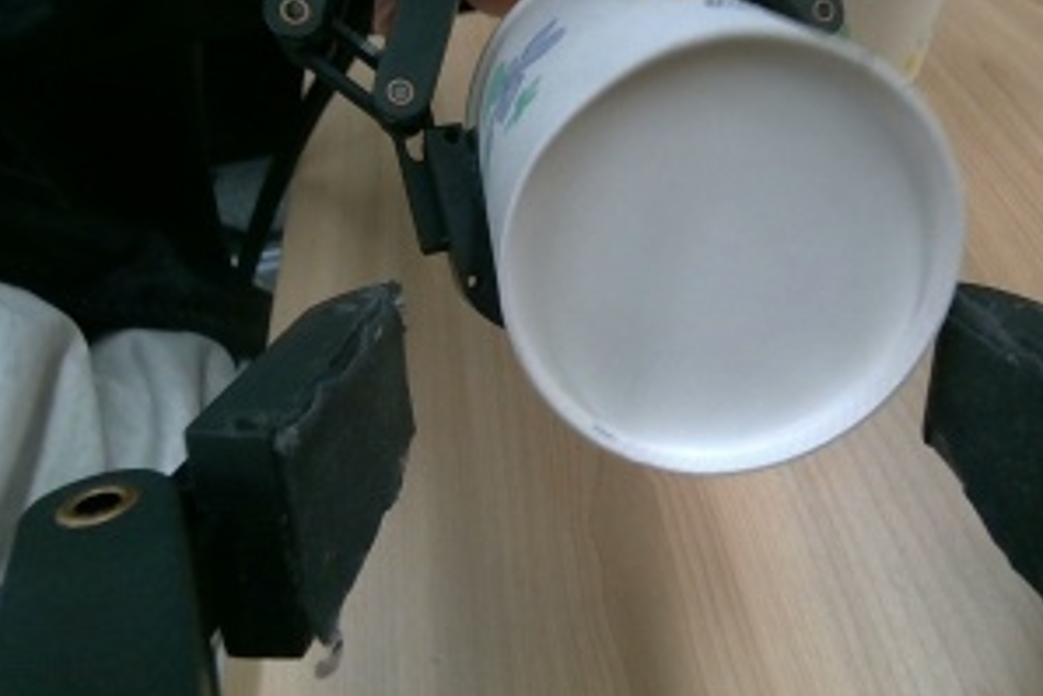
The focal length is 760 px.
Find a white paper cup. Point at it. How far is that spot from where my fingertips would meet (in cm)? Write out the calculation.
Where the fingertips would meet: pixel (667, 348), depth ≈ 11.2 cm
White paper cup: pixel (726, 211), depth ≈ 9.7 cm
Forward = object depth − fingertip depth = 9.7 − 11.2 = -1.5 cm
Right of the fingertips ≈ 0.6 cm
Down from the fingertips ≈ -1.9 cm
Total distance = √(forward² + right² + down²) = √((-1.5)² + 0.6² + (-1.9)²) = 2.5 cm
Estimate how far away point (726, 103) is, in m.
0.092
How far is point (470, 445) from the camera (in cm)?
26.3
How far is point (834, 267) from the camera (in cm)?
10.2
